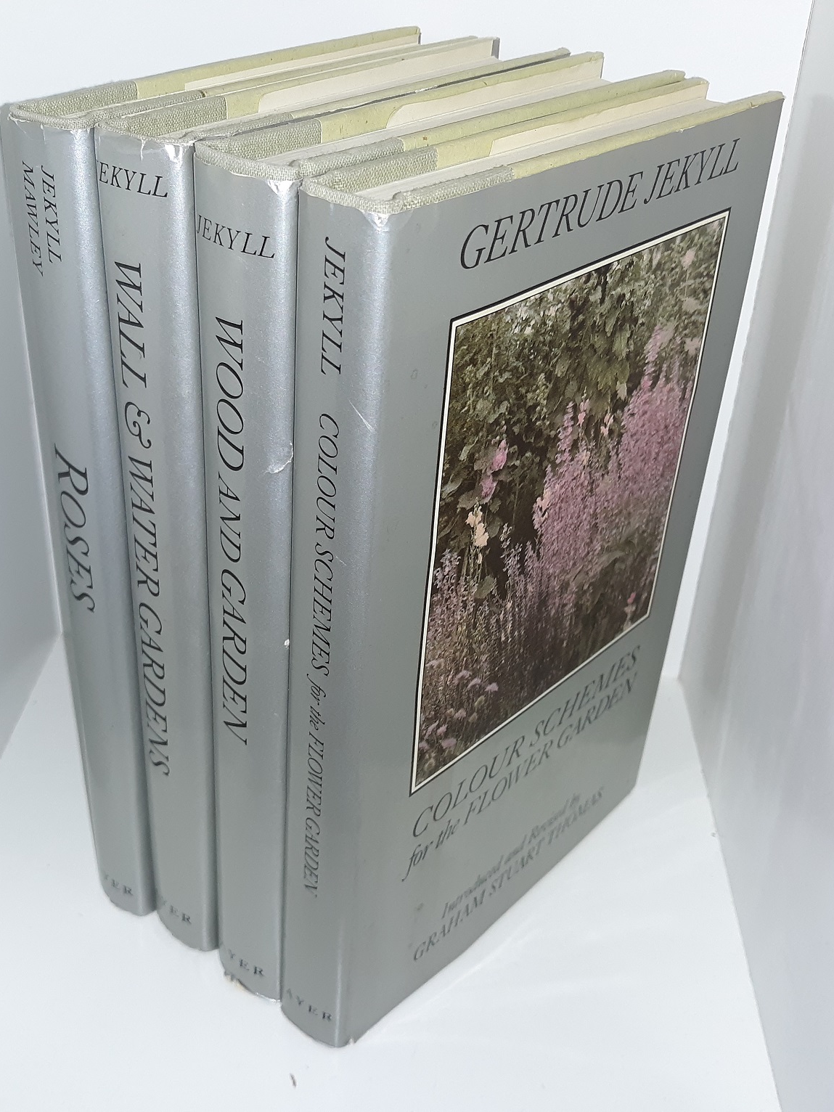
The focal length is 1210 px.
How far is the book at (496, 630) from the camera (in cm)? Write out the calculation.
Opposite edges: (398, 155), (381, 1019)
Physical size ≈ 21.9 cm
Size in the image = √((398 − 381)² + (1019 − 155)²) = 864 px
Distance from the camera = focal length × physical size ÷ size in the image = 1210 × 21.9 ÷ 864 = 30.7 cm
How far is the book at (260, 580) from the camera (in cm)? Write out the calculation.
Opposite edges: (662, 71), (259, 996)
Physical size ≈ 26.8 cm
Size in the image = √((662 − 259)² + (996 − 71)²) = 1009 px
Distance from the camera = focal length × physical size ÷ size in the image = 1210 × 26.8 ÷ 1009 = 32.1 cm
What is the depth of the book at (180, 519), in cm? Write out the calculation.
Opposite edges: (491, 57), (173, 935)
Physical size ≈ 26.0 cm
Size in the image = √((491 − 173)² + (935 − 57)²) = 934 px
Distance from the camera = focal length × physical size ÷ size in the image = 1210 × 26.0 ÷ 934 = 33.7 cm
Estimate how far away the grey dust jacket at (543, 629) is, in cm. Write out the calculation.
Opposite edges: (378, 159), (354, 1040)
Physical size ≈ 22.4 cm
Size in the image = √((378 − 354)² + (1040 − 159)²) = 881 px
Distance from the camera = focal length × physical size ÷ size in the image = 1210 × 22.4 ÷ 881 = 30.8 cm
